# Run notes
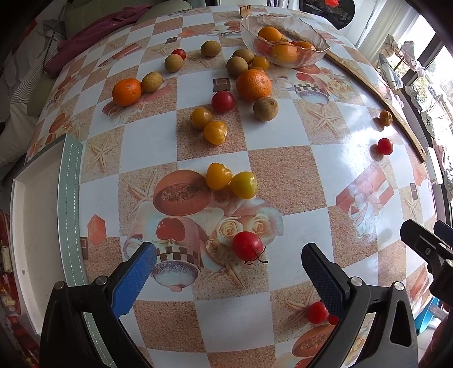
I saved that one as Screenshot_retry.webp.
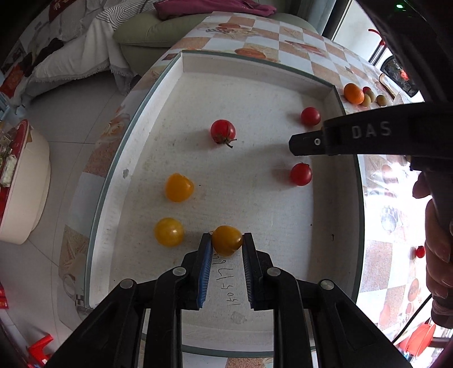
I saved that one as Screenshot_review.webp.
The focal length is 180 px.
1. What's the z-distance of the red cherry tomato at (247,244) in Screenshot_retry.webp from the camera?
12.4 centimeters or so.
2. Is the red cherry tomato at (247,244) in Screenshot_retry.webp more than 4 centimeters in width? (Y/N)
N
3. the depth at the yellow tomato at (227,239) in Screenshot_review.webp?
The yellow tomato at (227,239) in Screenshot_review.webp sits about 11.2 centimeters away.
